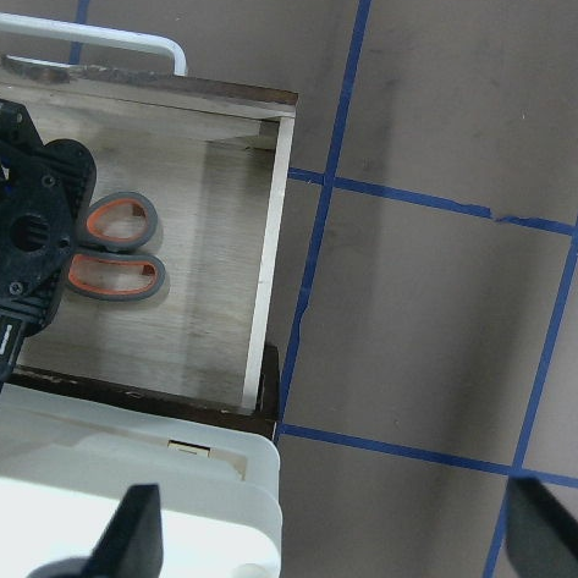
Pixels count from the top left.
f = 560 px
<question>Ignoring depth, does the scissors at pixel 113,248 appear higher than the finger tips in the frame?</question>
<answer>Yes.</answer>
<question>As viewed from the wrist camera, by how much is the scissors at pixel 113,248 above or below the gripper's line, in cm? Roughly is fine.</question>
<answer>I'd say 6cm up.</answer>
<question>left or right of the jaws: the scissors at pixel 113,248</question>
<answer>Hmm, left.</answer>
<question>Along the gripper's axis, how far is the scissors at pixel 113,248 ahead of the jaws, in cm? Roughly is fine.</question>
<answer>That'd be 25cm.</answer>
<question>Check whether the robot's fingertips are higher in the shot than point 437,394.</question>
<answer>No.</answer>
